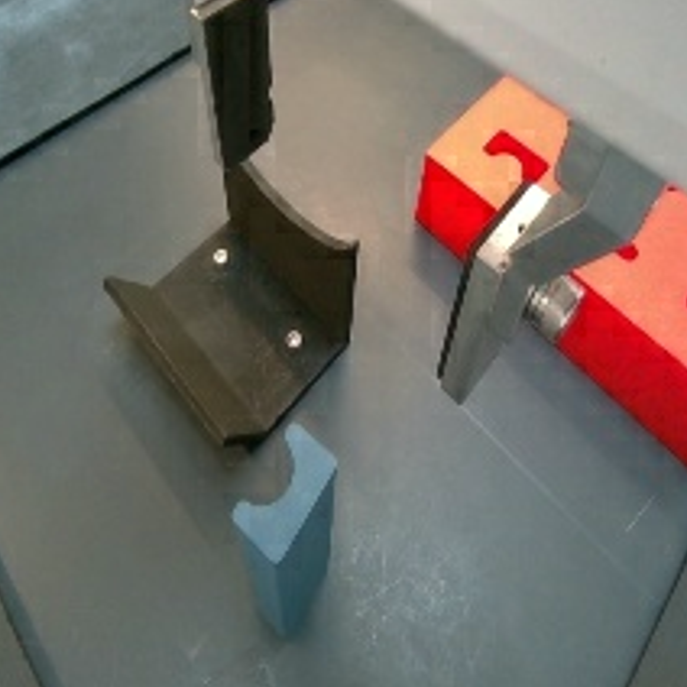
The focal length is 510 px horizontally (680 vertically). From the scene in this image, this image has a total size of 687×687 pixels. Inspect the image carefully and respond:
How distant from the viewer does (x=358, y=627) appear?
0.268m

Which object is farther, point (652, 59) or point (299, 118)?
point (299, 118)

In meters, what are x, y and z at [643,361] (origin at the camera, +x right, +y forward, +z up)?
(0.179, 0.310, -0.008)

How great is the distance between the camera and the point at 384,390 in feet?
1.088

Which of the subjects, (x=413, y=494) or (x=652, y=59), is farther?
(x=413, y=494)

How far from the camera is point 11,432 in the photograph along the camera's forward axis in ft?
0.991

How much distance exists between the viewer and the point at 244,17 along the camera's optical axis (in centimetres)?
14.2

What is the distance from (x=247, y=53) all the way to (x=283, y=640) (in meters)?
0.215

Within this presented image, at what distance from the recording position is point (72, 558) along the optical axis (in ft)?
0.894

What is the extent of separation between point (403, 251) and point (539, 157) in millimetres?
107

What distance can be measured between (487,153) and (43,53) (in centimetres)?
36.9

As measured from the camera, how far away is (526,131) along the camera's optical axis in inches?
14.73

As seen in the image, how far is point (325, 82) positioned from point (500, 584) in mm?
355

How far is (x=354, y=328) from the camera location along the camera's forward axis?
35.2 centimetres

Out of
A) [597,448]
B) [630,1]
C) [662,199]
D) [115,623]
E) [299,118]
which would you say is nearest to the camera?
[630,1]

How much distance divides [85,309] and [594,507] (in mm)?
344

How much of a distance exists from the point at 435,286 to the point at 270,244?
4.79 inches

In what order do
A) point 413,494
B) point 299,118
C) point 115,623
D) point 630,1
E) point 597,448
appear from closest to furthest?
1. point 630,1
2. point 115,623
3. point 413,494
4. point 597,448
5. point 299,118

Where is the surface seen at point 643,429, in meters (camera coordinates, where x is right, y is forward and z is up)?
(0.191, 0.330, -0.041)

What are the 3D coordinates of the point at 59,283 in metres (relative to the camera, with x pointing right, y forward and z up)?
(-0.205, 0.353, 0.033)

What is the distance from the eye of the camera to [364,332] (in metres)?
0.351

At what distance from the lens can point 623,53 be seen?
0.065m

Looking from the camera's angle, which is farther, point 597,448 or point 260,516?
point 597,448
